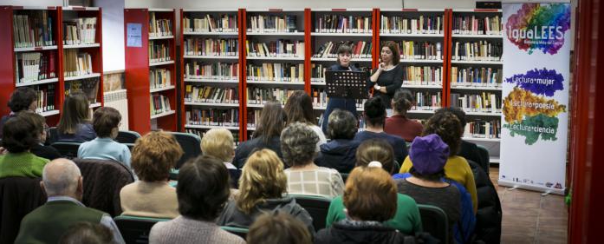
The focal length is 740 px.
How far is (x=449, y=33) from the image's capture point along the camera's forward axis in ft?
31.9

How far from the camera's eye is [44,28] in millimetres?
8314

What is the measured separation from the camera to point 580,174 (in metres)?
3.06

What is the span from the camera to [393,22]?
9944mm

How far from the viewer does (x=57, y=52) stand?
337 inches

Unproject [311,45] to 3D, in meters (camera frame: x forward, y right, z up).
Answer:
(10.37, 0.13, 1.08)

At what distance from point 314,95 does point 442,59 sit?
187cm

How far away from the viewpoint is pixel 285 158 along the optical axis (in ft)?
14.3

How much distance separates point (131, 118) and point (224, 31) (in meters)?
1.83

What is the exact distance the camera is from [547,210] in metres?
7.59

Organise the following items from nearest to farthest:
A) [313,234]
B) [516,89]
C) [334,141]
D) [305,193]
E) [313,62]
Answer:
[313,234] → [305,193] → [334,141] → [516,89] → [313,62]

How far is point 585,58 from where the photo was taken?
2890 mm

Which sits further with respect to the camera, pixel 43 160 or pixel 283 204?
pixel 43 160

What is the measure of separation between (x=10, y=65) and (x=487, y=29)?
5.84m

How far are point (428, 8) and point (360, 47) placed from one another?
1.08 metres

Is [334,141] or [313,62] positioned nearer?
[334,141]

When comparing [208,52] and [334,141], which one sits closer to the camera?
[334,141]

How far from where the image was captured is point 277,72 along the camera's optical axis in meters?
10.6

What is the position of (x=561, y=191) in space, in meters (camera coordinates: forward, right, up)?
(8.16, 2.89, -0.77)

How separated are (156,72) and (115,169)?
6274 mm

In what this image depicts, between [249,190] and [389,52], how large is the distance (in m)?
5.29

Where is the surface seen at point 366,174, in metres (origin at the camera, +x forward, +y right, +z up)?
(3.05, 0.27, -0.22)

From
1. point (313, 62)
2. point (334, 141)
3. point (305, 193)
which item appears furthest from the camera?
point (313, 62)
